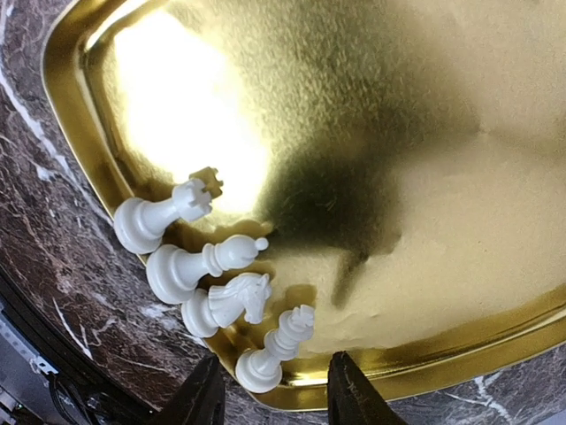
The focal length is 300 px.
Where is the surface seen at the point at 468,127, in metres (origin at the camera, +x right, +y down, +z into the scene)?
(0.052, -0.023, 0.068)

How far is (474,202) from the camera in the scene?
0.077 metres

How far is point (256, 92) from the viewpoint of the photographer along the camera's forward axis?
0.240 feet

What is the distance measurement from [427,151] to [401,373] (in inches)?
3.78

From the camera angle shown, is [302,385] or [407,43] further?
[302,385]

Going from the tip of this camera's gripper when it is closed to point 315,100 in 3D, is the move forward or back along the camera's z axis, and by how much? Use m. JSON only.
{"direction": "back", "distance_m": 0.021}

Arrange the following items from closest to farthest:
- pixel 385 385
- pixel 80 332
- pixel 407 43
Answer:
pixel 407 43 < pixel 385 385 < pixel 80 332

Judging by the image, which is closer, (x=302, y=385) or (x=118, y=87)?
(x=118, y=87)

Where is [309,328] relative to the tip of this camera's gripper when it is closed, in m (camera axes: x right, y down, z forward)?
(0.011, -0.013, 0.004)

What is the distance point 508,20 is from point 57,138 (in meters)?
0.149

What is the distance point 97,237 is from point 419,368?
14.7cm

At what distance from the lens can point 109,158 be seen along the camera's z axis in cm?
8.5

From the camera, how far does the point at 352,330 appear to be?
10.7 cm

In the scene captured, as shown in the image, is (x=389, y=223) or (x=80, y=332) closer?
(x=389, y=223)

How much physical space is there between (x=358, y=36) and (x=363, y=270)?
2.69 inches

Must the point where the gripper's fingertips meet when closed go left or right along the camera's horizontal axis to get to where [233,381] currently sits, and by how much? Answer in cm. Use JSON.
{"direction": "left", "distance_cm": 2.2}

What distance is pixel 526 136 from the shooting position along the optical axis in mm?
65

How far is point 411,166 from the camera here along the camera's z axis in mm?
76

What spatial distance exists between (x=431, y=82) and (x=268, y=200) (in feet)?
0.181

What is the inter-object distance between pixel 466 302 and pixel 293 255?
6.8 centimetres

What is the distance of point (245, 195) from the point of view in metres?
0.087

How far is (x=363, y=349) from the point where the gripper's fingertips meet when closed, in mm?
40

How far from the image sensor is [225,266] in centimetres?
8.9

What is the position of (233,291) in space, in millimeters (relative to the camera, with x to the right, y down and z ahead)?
(-13, 25, 94)

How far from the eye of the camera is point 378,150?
2.97 inches

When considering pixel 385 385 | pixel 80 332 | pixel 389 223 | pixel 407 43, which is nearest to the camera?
pixel 407 43

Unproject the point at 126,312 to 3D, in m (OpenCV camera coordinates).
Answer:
(-0.072, 0.048, 0.129)
